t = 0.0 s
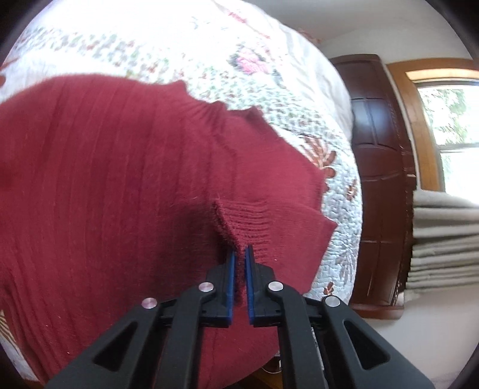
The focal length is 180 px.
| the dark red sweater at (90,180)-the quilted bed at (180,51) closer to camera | dark red sweater |
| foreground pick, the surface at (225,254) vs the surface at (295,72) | surface at (225,254) |
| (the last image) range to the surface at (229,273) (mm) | 91 |
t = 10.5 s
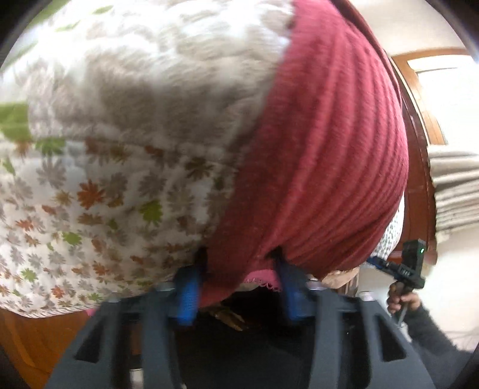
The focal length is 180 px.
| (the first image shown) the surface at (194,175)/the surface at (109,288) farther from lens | surface at (194,175) |
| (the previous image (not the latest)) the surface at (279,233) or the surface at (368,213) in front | surface at (279,233) |
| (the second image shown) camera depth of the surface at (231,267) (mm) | 96 |
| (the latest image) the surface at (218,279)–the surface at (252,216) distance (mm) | 45 |
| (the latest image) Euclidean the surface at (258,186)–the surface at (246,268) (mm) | 44 |
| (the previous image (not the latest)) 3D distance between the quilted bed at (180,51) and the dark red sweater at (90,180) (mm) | 278 |
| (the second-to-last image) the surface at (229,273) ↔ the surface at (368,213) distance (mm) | 1035 |
